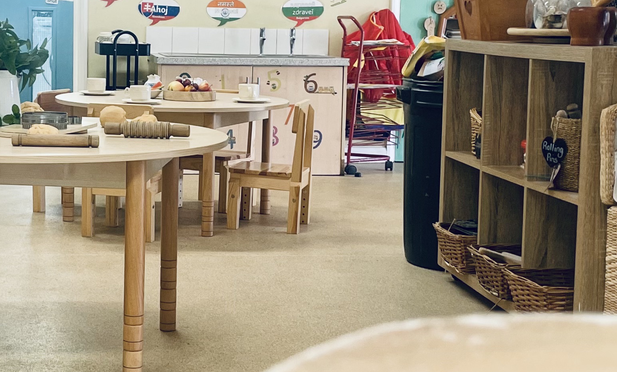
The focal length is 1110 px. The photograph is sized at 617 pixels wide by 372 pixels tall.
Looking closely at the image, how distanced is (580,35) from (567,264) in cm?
77

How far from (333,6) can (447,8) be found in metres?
0.74

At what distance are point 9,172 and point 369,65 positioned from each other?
4792mm

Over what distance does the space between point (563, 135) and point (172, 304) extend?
127 cm

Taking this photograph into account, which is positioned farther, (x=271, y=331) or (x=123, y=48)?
(x=123, y=48)

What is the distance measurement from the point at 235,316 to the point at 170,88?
4.91 ft

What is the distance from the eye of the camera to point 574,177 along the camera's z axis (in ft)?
11.0

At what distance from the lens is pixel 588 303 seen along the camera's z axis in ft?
10.1

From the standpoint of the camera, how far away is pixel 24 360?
2.98 meters

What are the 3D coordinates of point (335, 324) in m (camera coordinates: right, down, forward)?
(0.08, 0.42, 3.43)

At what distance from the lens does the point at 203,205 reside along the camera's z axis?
4.86m

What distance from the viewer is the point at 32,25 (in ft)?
24.1

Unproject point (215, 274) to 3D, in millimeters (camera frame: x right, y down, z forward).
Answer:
(-341, 323, 4070)

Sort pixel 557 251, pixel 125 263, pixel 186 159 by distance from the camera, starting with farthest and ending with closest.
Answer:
pixel 186 159
pixel 557 251
pixel 125 263

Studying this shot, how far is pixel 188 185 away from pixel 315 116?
3.04 ft

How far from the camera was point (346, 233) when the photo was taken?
5.01 m

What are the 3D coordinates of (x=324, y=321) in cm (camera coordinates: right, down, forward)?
(5, 42, 345)

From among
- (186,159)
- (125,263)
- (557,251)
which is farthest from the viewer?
(186,159)

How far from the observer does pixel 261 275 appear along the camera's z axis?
4.08 meters

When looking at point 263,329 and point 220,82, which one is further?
point 220,82

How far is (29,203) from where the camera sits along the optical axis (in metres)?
5.59

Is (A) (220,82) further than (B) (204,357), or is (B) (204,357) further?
(A) (220,82)

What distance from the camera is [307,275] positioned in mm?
4114
